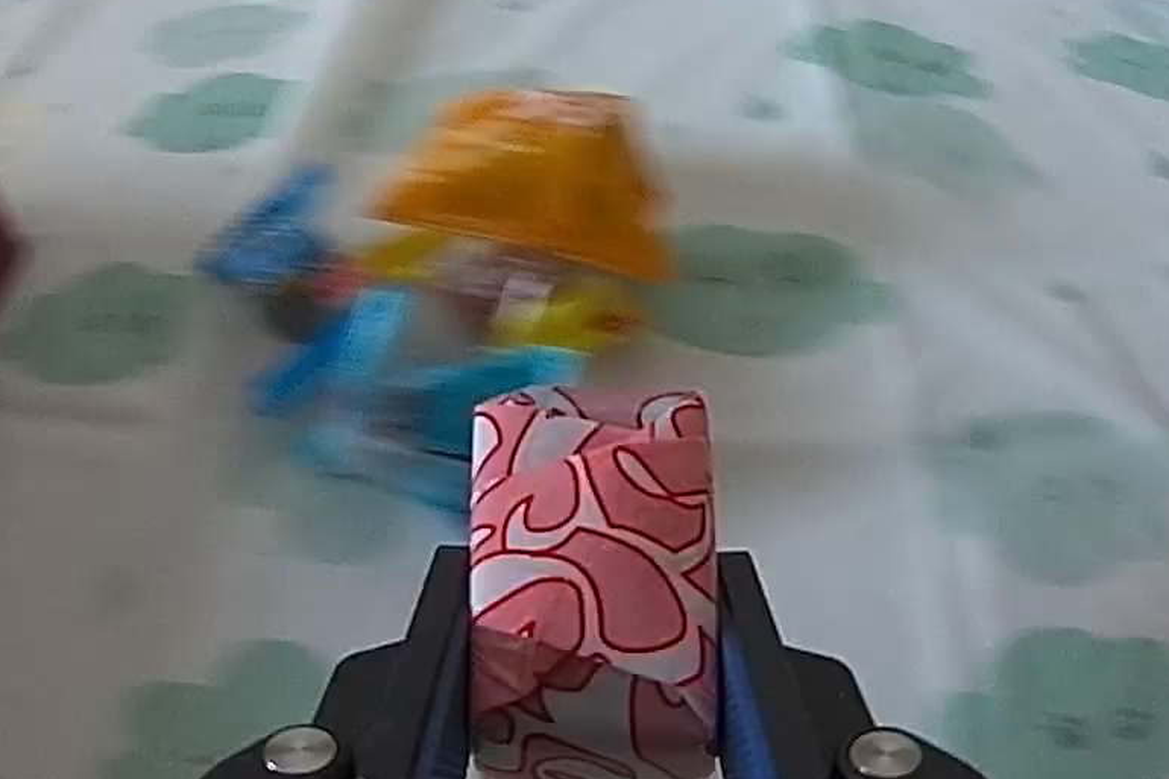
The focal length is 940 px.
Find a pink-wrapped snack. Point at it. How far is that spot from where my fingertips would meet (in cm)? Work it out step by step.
Where the fingertips would meet: at (594, 584), depth ~ 12.9 cm
Pink-wrapped snack: at (592, 494), depth ~ 11.1 cm
Ahead = object depth - fingertip depth = 11.1 - 12.9 = -1.8 cm
Right of the fingertips ~ 0.0 cm
Down from the fingertips ~ -1.7 cm
Straight-line distance = sqrt(ahead**2 + right**2 + down**2) = sqrt((-1.8)**2 + 0.0**2 + (-1.7)**2) = 2.5 cm
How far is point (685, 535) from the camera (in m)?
0.107
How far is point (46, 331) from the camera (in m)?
0.231
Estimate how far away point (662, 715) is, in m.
0.097
